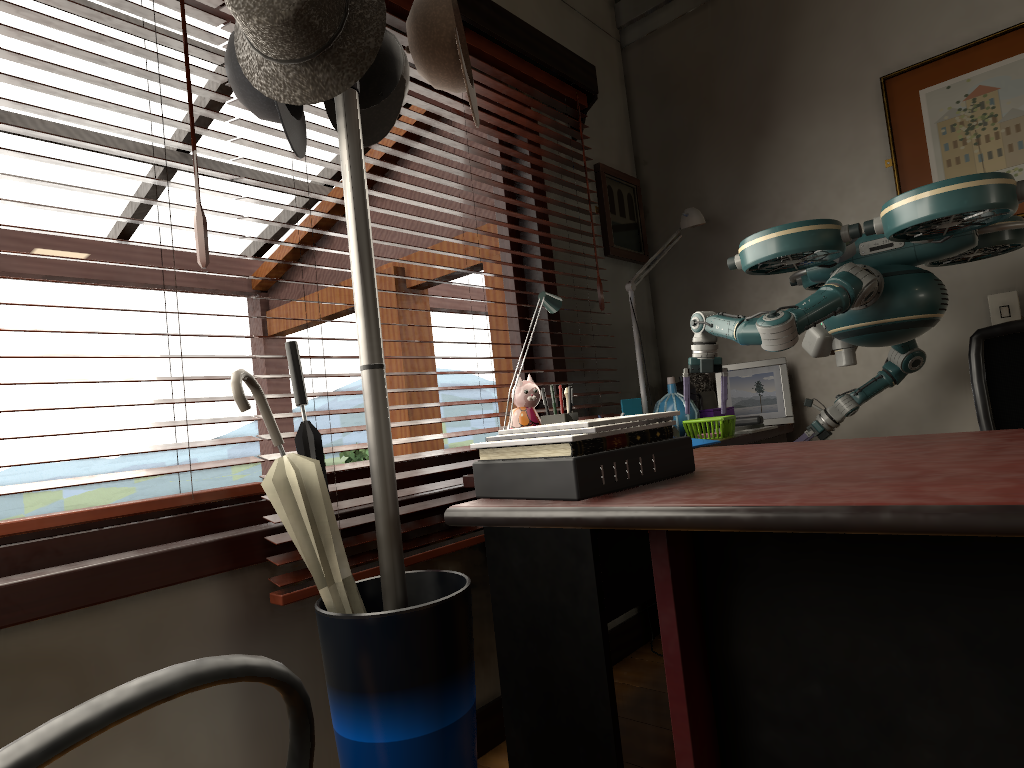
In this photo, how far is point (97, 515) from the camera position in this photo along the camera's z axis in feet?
3.271

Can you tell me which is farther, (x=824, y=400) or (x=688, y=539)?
(x=824, y=400)

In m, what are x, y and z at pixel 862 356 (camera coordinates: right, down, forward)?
(1.201, -0.094, 2.149)

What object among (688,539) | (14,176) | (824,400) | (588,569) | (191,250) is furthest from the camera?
(824,400)

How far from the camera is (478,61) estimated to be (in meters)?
1.861

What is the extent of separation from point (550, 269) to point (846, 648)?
155.6 centimetres

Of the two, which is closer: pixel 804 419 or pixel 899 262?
pixel 899 262

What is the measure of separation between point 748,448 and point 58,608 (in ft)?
4.419

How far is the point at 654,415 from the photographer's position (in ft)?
3.405

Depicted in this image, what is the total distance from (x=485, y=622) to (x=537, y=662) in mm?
305

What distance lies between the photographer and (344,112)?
3.747 feet

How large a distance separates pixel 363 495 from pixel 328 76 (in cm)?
93.5

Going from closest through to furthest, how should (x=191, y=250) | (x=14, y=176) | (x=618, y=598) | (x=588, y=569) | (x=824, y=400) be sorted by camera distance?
1. (x=14, y=176)
2. (x=191, y=250)
3. (x=588, y=569)
4. (x=618, y=598)
5. (x=824, y=400)

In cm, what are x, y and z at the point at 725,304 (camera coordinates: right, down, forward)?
(83.7, -31.2, 245.7)

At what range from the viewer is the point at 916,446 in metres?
1.099

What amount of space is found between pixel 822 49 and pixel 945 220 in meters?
1.225

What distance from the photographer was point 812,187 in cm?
223.7

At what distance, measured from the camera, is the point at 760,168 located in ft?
7.724

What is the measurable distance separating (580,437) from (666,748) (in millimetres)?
1127

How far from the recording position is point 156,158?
1.132m

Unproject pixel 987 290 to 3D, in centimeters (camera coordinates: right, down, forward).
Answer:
(145.5, -28.6, 192.0)

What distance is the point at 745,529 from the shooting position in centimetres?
70.1

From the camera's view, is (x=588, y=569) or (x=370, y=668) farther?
(x=588, y=569)
